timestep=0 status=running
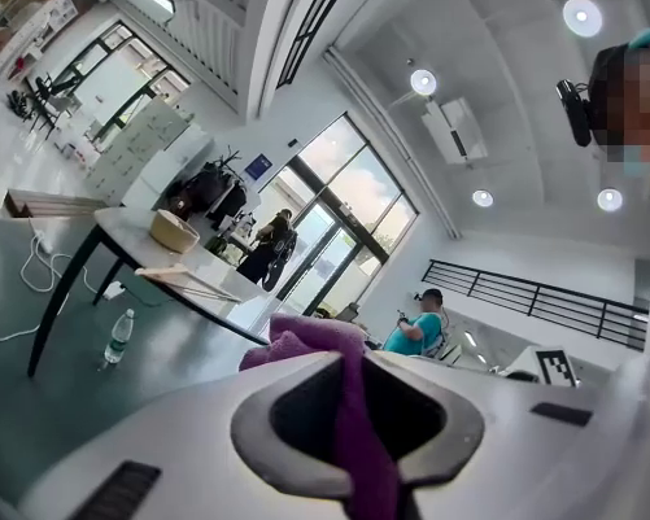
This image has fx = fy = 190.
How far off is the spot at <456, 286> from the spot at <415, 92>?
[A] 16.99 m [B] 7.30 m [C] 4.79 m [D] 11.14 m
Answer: C
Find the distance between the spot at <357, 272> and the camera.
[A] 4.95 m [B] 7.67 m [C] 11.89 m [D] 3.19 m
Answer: A
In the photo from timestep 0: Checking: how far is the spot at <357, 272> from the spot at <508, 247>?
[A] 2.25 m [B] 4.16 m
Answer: B
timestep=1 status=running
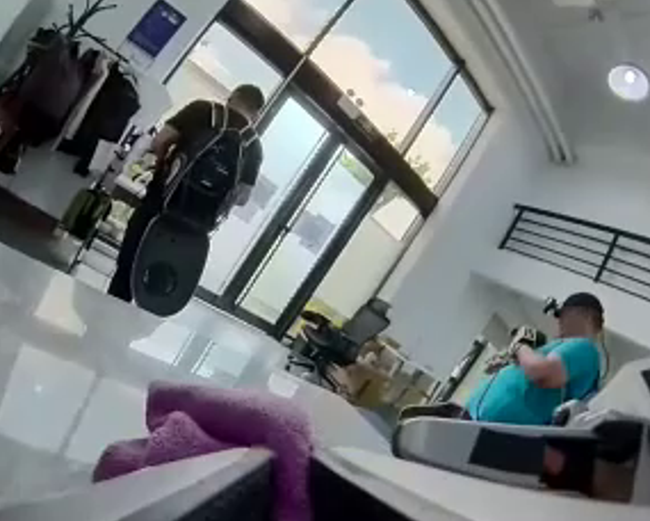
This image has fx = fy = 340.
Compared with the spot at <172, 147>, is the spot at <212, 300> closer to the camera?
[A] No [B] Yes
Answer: A
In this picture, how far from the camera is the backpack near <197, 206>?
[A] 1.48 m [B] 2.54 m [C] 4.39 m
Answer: A
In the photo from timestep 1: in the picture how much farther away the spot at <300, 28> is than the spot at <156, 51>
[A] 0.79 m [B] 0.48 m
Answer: A
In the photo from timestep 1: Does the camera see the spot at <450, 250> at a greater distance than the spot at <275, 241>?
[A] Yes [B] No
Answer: A
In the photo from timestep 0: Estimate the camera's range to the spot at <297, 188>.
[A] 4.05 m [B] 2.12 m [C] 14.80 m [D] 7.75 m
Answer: A
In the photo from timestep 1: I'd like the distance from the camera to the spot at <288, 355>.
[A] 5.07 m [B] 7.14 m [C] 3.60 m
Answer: C
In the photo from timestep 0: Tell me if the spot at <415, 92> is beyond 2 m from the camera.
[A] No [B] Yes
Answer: B
